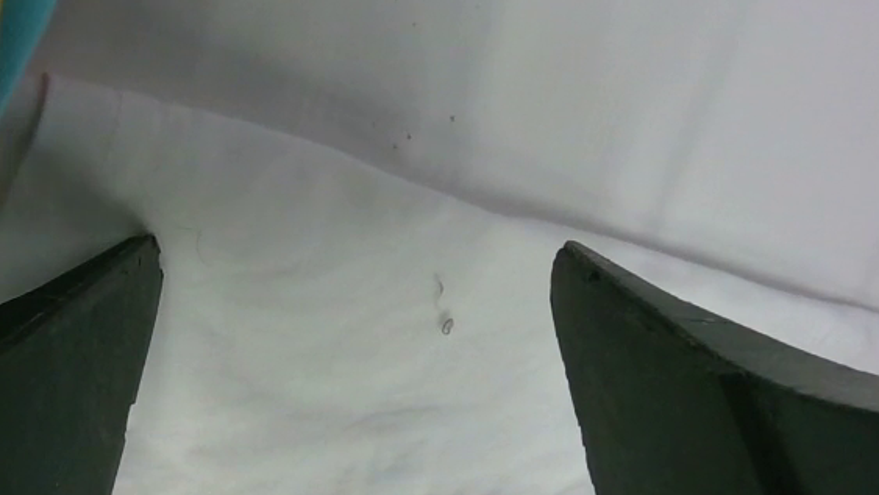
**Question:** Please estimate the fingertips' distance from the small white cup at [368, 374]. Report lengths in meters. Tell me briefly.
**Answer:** I can't spot any small white cup.

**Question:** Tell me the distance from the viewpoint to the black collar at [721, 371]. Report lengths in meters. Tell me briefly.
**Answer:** There isn't a black collar in this view.

